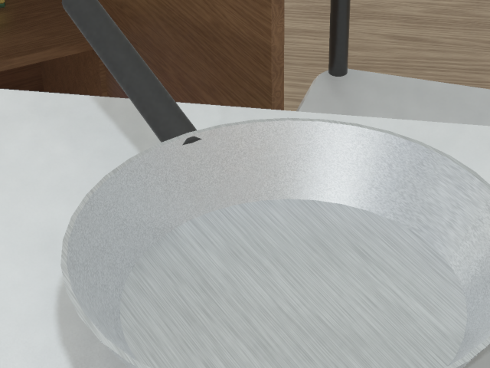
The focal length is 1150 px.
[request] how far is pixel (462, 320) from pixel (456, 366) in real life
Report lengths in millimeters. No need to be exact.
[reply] ~89 millimeters
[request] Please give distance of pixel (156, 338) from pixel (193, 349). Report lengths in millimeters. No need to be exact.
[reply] ~21 millimeters
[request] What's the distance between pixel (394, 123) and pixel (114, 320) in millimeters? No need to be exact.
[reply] ~267 millimeters
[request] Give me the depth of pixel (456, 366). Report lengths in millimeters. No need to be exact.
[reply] ~515 millimeters
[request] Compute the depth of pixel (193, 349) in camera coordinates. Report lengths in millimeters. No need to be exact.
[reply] ~587 millimeters
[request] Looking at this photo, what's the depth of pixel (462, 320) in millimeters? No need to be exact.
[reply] ~601 millimeters
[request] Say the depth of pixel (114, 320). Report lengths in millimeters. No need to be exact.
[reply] ~597 millimeters
